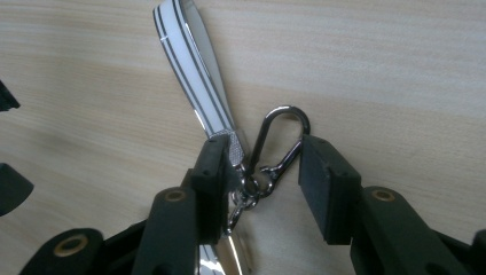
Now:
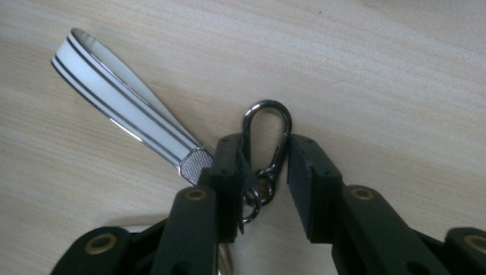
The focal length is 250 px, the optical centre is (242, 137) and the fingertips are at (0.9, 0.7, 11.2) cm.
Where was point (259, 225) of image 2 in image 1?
[276, 222]
